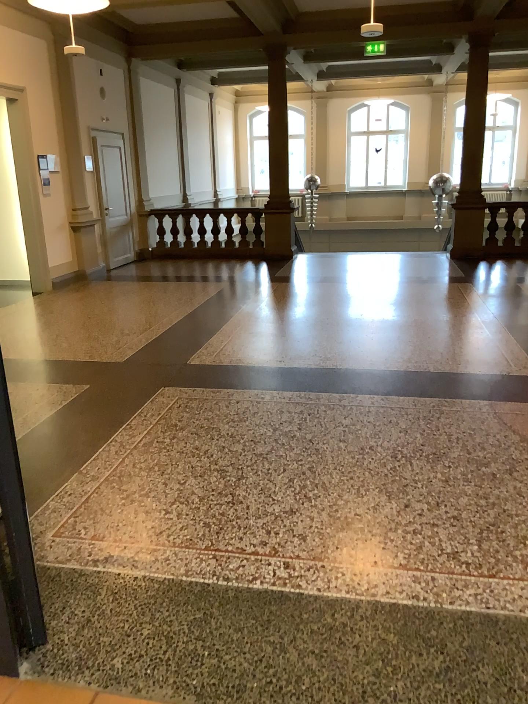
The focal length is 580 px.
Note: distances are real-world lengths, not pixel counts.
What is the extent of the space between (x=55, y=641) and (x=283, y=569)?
2.78 ft

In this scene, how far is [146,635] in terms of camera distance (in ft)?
6.43

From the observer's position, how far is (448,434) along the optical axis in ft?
11.1

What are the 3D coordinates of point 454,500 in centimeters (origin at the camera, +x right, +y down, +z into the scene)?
(88, 72, 271)

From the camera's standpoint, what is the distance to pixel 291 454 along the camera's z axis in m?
3.22

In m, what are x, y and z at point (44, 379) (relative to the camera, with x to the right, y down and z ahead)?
(-1.67, 0.27, 4.46)

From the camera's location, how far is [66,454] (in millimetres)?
3295

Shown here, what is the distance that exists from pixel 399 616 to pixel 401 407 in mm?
1909

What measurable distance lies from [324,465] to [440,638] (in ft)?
4.03

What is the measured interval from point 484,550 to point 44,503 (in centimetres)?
201

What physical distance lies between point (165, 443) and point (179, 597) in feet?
4.30

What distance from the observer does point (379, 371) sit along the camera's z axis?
448 cm

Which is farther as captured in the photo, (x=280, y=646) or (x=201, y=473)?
(x=201, y=473)

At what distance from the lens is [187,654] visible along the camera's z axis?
1876mm

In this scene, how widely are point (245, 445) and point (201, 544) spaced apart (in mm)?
935

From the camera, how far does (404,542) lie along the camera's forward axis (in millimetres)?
2422

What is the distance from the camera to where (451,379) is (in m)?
4.26

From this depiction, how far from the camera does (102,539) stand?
2498 mm

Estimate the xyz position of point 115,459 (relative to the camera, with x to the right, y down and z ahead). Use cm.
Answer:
(-81, 63, 320)
